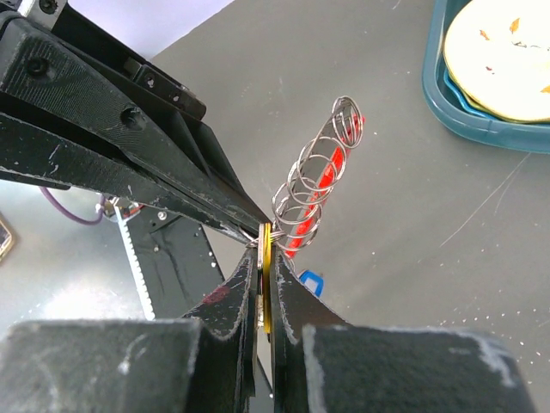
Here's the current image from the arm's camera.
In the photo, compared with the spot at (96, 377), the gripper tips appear higher.
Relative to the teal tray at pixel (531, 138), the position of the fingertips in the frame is lower.
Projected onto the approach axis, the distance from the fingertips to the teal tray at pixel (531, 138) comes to 19.0 centimeters.
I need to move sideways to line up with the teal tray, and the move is 26.3 centimeters right.
